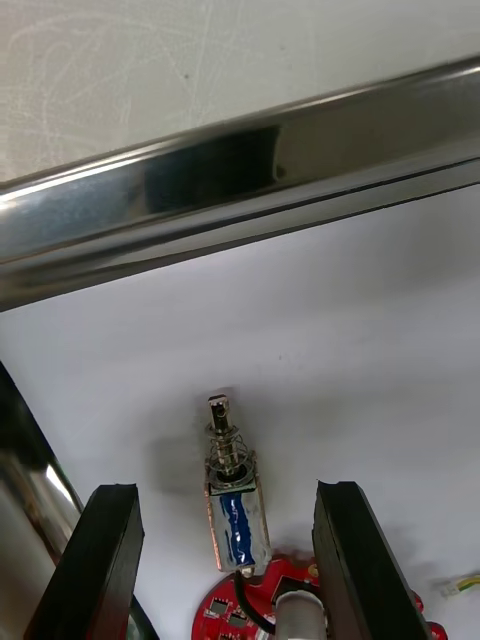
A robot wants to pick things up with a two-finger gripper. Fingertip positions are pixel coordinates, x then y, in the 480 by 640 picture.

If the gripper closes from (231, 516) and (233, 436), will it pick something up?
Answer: No

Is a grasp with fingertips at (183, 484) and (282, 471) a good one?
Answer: Yes

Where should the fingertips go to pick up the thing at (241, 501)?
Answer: [[167, 482], [296, 462]]

